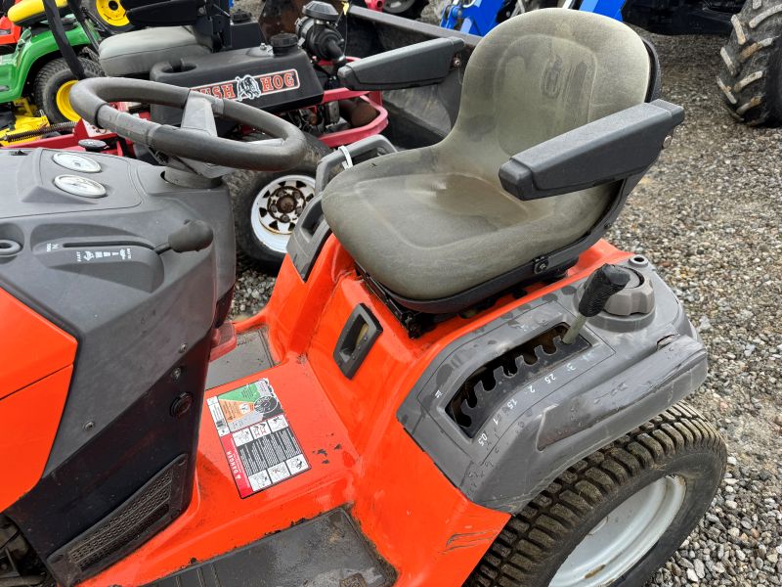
Input: Range to the seat backrest located at column 543, row 84, in m? Return JSON.
Output: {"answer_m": 1.93}
Input: Along the viewing direction, how far away is the black shift lever located at column 596, row 296, in m? Return JSON.
Output: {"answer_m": 1.54}
Input: Where along the depth axis is the seat armrest located at column 593, row 153, counting from the camera, in m? Return JSON.
Output: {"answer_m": 1.48}
